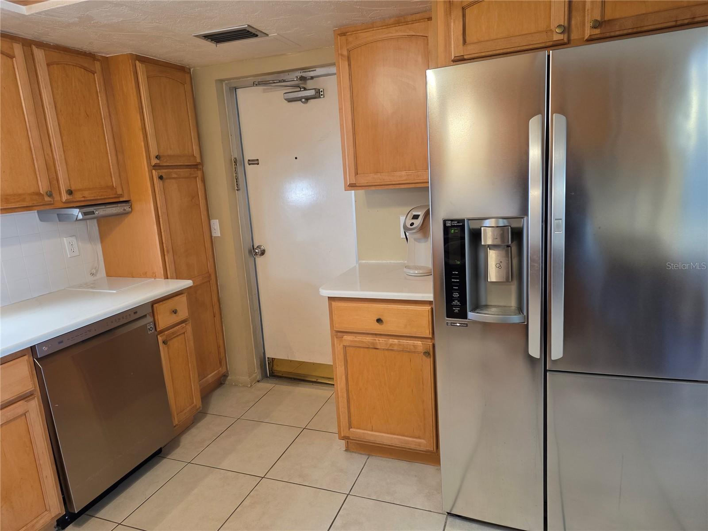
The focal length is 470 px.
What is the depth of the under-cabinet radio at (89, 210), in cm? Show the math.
Endpoints: (38, 218), (131, 207)
Real size ≈ 52.2 cm
Apparent size = sqrt((131 - 38)^2 + (218 - 207)^2) = 94 px
Depth = focal length * real size / apparent size = 470 * 52.2 / 94 = 261.0 cm
